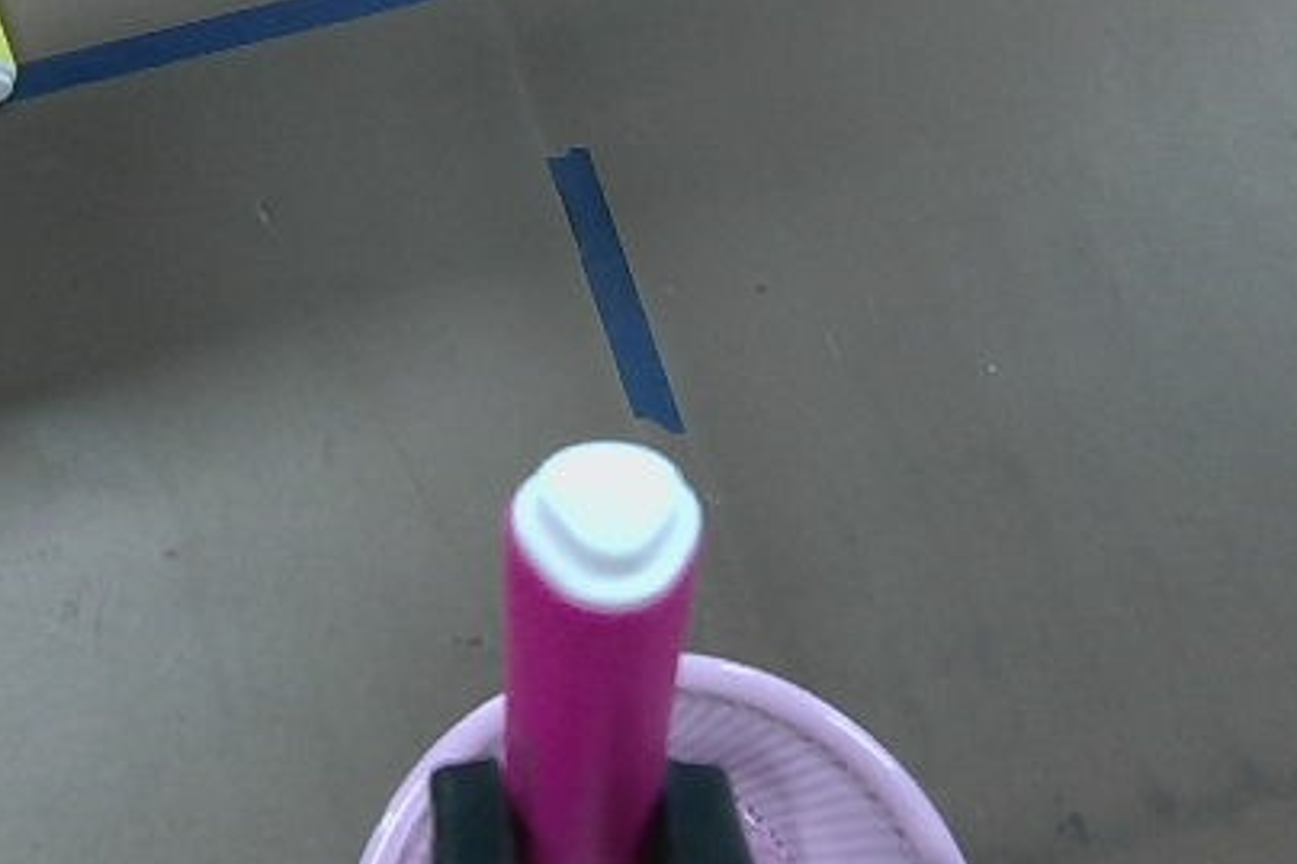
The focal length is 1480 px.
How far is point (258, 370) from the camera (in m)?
0.340
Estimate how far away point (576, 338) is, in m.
0.340
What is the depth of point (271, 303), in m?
0.346
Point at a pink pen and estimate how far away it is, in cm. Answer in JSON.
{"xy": [601, 534], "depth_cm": 11.8}
